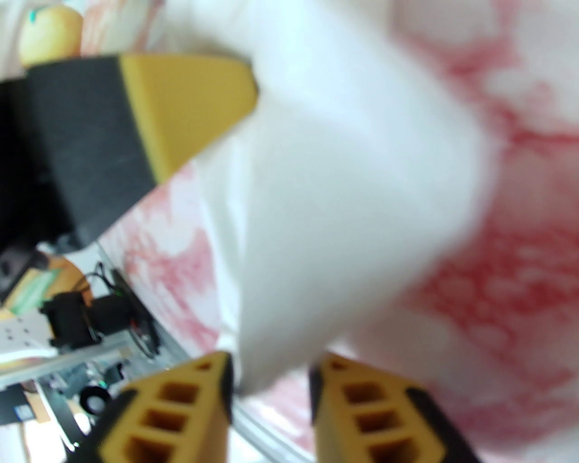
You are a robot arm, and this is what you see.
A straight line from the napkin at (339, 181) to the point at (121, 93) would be 0.061 meters long.
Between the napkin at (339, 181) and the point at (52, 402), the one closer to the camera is the napkin at (339, 181).
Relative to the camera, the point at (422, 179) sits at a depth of 0.063 meters.
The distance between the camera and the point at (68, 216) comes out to 0.076 meters.
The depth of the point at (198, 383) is 0.068 meters.
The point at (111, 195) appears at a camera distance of 0.073 meters.
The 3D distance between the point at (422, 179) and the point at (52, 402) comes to 1.165 meters.
